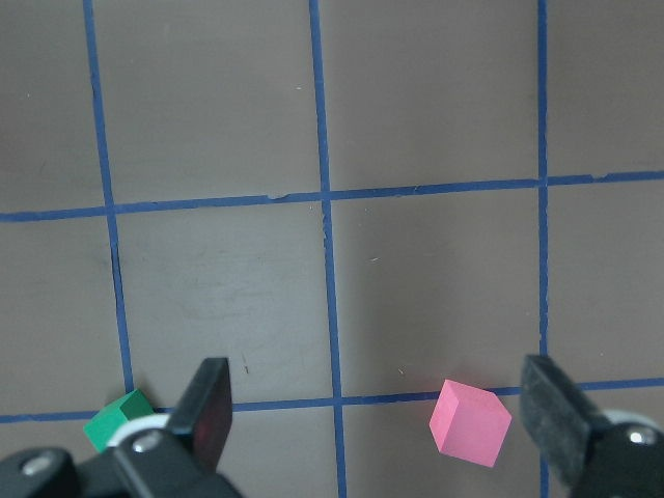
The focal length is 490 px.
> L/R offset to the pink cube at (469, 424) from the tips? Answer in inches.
4.4 inches to the right
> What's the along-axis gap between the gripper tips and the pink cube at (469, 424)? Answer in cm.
Approximately 30.1 centimeters
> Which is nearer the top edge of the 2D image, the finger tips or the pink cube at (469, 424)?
The finger tips
